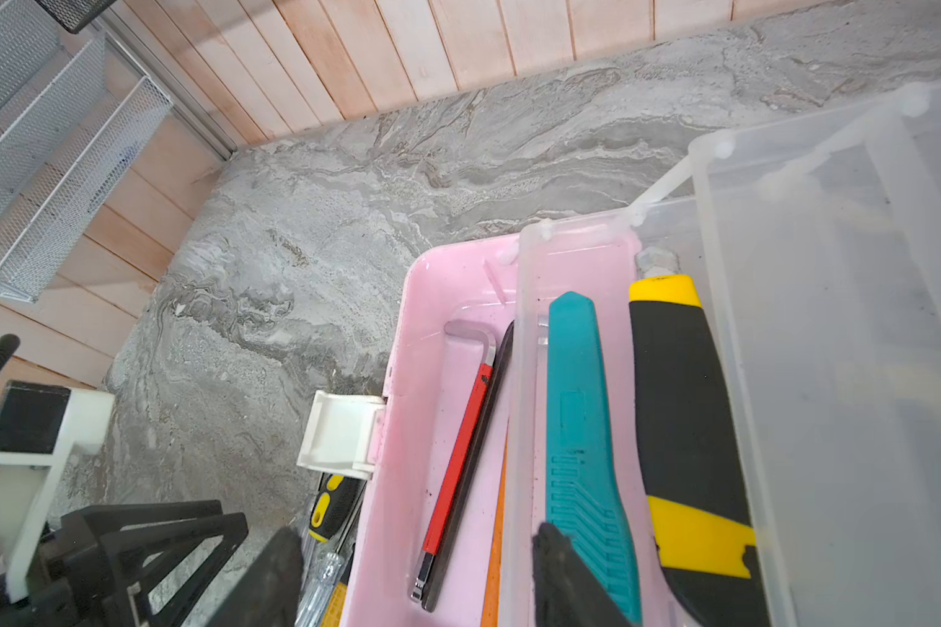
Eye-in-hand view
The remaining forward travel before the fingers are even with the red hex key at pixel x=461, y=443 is 163mm.
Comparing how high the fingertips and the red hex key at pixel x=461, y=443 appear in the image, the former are lower.
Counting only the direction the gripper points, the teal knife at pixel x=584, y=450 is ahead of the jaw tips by 78mm.
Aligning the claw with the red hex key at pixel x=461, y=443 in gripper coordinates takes 40mm to the right and 124mm down.
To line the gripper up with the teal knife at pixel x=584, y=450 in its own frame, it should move 81mm to the right and 48mm down.
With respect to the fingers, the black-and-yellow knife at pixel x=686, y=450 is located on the right.
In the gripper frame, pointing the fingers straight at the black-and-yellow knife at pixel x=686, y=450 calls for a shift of 113mm to the right and 33mm down.
